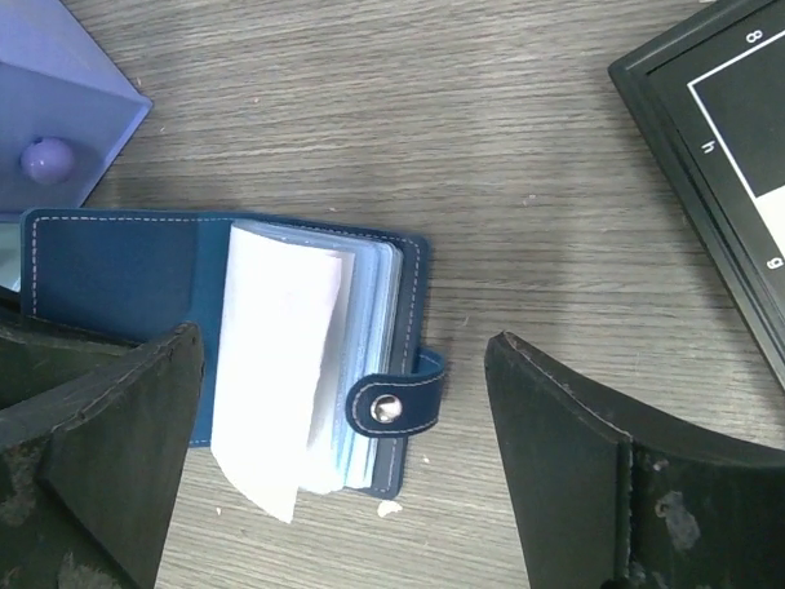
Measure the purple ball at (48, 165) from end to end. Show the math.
Real size: about 1.8 cm
Endpoints: (48, 138), (48, 184)
Apparent size = 184 - 138 = 46 px
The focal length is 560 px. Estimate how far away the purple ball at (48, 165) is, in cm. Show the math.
Distance from the camera = focal length * real size / apparent size = 560 * 1.8 / 46 = 21.9 cm
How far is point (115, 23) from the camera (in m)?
0.246
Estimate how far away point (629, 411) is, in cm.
9.0
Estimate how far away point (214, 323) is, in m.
0.200
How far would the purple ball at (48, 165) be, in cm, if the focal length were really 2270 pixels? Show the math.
Distance from the camera = focal length * real size / apparent size = 2270 * 1.8 / 46 = 88.8 cm
